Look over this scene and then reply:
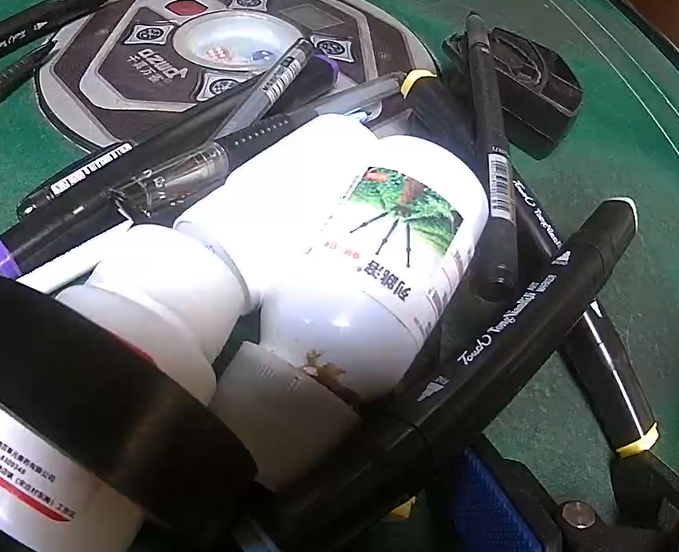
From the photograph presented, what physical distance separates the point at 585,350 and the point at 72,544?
5.35 inches

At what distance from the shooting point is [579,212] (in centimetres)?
19.0

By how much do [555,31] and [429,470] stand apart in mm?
343

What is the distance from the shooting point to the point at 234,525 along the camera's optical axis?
0.076 meters

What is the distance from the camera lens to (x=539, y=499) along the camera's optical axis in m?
0.082

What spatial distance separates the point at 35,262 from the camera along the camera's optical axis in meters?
0.116

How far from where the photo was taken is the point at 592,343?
130 mm

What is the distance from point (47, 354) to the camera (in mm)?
60

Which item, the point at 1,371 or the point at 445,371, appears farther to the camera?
the point at 445,371

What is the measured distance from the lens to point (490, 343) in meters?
0.103

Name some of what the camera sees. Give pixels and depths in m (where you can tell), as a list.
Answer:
- round control panel (233,47): 0.211 m
- large white bottle (353,232): 0.099 m
- green felt table (668,232)
- smaller white bottle (31,490): 0.060 m
- black tape roll (96,401): 0.060 m
- thick black marker (490,353): 0.102 m

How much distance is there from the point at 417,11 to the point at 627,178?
158mm

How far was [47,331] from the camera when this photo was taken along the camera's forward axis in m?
0.062

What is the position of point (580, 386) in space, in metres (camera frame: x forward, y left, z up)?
(0.141, -0.078, -0.034)

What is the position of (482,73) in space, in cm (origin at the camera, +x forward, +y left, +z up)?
(16.4, -5.5, 7.1)

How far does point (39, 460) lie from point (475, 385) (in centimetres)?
8.1
